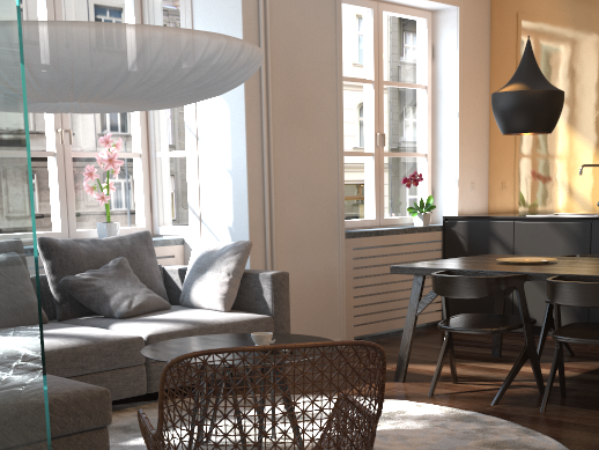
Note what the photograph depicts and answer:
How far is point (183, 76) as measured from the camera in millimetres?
3567

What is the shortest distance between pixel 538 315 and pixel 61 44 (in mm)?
5180

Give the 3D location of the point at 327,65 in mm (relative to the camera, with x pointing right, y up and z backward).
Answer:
(195, 1062, -7161)

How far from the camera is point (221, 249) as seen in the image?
6.13 meters

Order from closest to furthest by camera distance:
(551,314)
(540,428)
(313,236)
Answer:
(540,428) < (551,314) < (313,236)

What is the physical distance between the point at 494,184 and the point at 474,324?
133 inches

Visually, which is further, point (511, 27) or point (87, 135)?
point (87, 135)

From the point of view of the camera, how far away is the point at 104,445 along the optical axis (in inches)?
152

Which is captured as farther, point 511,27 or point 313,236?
point 511,27

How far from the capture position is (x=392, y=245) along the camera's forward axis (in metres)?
7.98

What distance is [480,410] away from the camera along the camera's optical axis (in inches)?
202

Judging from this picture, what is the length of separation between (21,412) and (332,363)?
965 mm

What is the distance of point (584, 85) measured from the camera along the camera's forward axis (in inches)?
319

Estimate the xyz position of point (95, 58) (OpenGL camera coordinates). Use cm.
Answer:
(-64, 51, -333)

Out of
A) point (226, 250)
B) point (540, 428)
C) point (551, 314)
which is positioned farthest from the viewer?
point (551, 314)

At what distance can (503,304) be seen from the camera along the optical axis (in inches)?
261

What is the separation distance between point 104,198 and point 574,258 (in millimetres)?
2989

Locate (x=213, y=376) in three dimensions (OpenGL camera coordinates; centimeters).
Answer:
(-36, -62, -420)

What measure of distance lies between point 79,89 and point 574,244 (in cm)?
479

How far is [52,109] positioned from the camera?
4.11 metres

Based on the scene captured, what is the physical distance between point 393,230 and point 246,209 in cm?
153

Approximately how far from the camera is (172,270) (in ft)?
21.5

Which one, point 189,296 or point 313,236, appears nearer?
point 189,296
